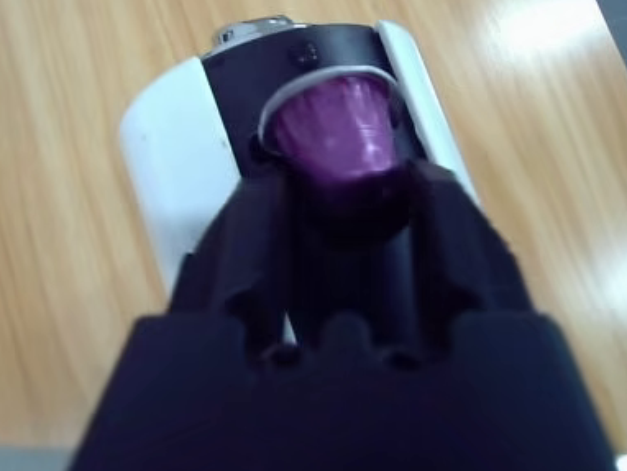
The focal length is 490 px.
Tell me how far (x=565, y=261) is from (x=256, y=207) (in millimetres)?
359

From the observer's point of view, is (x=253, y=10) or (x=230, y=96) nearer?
(x=230, y=96)

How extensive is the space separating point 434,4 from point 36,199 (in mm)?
330

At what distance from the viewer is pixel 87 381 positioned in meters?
0.30

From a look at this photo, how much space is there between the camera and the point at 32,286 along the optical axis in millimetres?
303

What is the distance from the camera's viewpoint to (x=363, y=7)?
0.38m

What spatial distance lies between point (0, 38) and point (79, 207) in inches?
4.89

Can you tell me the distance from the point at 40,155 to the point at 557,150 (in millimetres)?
385

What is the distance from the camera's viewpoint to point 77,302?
1.008ft

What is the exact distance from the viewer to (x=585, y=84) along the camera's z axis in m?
0.41

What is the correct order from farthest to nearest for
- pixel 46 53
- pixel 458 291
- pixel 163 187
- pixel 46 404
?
pixel 46 53
pixel 46 404
pixel 163 187
pixel 458 291

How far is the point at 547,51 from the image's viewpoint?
0.41 metres

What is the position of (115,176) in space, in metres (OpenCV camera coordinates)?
(-0.128, -0.039, 0.322)

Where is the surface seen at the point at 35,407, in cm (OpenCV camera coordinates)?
(-15.8, 9.8, 29.5)

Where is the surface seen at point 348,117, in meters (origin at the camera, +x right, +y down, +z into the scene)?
(0.008, -0.026, 0.105)

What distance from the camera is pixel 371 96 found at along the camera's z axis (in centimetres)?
10.9

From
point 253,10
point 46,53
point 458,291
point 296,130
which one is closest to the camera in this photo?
point 458,291

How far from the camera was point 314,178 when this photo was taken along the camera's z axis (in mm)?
104

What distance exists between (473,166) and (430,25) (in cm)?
12.3

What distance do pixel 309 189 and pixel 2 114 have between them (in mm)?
292

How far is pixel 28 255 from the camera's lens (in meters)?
0.31

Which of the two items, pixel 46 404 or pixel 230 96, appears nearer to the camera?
pixel 230 96

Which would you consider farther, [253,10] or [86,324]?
[253,10]
